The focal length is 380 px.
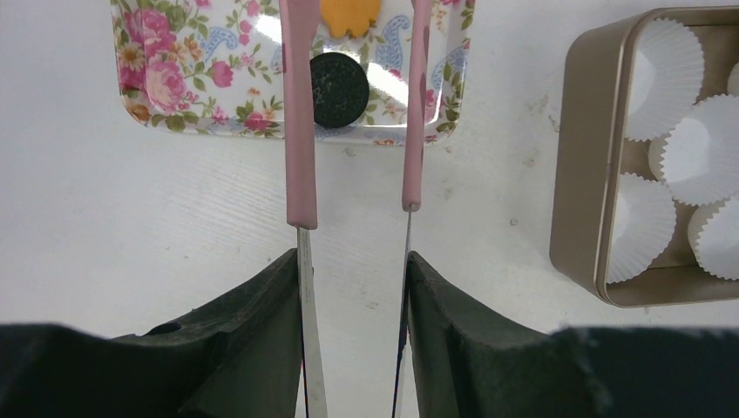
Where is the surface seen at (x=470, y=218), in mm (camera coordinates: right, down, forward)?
(78, 3, 286)

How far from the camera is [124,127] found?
0.248m

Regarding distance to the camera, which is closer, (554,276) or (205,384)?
(205,384)

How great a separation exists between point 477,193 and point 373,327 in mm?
133

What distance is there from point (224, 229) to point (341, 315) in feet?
0.362

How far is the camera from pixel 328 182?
269 millimetres

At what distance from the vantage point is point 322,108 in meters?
0.240

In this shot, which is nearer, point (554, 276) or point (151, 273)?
point (151, 273)

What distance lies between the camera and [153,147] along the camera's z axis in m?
0.252

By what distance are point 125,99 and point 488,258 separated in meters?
0.272

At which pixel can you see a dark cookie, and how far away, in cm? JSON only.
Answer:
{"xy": [340, 77], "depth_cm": 23.6}

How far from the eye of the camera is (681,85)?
25.4 centimetres

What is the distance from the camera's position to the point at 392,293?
0.970 ft

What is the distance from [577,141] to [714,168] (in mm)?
123

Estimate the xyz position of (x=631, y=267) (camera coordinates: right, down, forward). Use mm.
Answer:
(199, 41, 282)

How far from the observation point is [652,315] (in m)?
0.324

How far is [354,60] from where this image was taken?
235 mm

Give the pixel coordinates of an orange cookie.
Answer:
[349,13]

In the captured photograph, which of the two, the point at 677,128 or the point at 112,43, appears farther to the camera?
the point at 677,128
